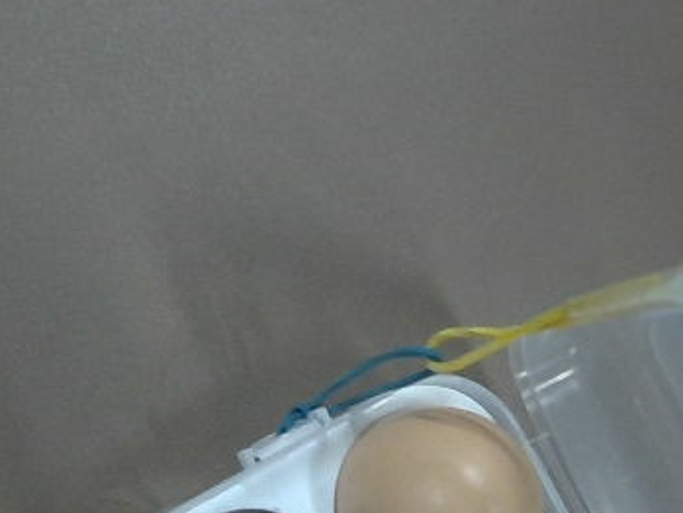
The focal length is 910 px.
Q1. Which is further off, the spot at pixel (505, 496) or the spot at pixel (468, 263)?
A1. the spot at pixel (468, 263)

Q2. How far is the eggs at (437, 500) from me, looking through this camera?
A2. 183 mm

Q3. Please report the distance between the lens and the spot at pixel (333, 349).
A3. 236 mm

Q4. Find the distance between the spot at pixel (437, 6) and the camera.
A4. 267 mm

